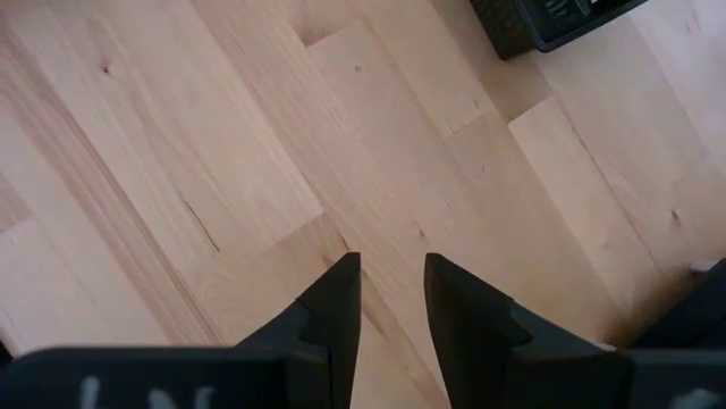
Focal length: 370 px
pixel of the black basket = (x=555, y=17)
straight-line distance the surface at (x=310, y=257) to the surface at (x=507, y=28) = 0.193 m
